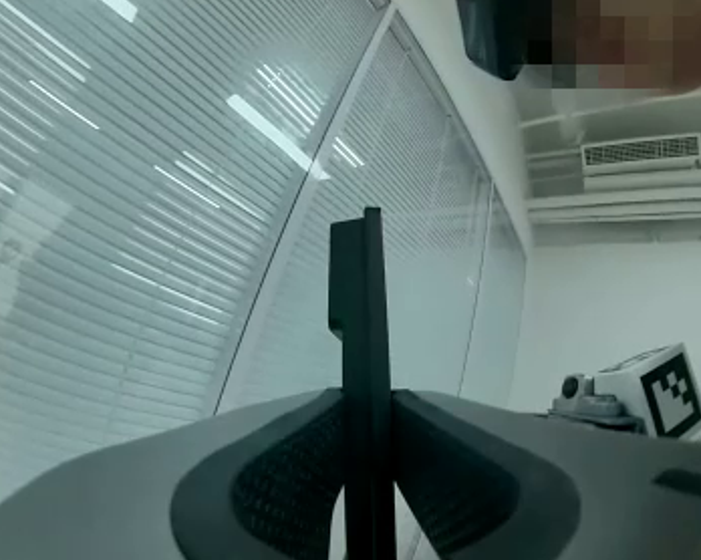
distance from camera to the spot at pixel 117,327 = 39 centimetres
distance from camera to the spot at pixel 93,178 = 35 centimetres
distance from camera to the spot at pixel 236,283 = 54 centimetres
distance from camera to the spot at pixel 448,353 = 119 centimetres
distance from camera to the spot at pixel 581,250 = 224 centimetres
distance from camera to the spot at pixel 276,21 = 54 centimetres
